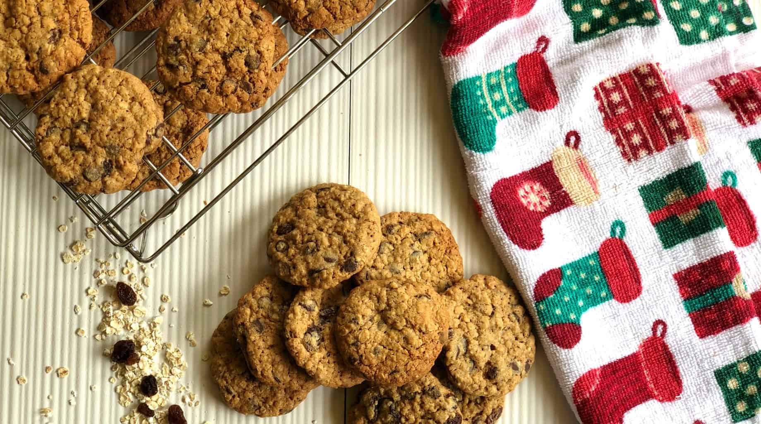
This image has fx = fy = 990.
Q: What's the straight distance from the pile of cookies @ [370, 318] over to the chocolate chip cookie @ [99, 130], in cm? Just the number.
A: 19.0
Q: how far between the surface at [106, 146] and the surface at [483, 186]
Measure in cm. Just the number.
A: 23.9
Q: What is the distance between the camera and the surface at [656, 6], in cm? Just the number.
A: 64.5
Q: Distance of the surface at [282, 109] relative to the surface at [656, 6], in cm? Just the number.
A: 25.3
Q: Could you estimate how far the chocolate chip cookie @ [99, 130] is from the camera, in cm? Just the number.
A: 54.6
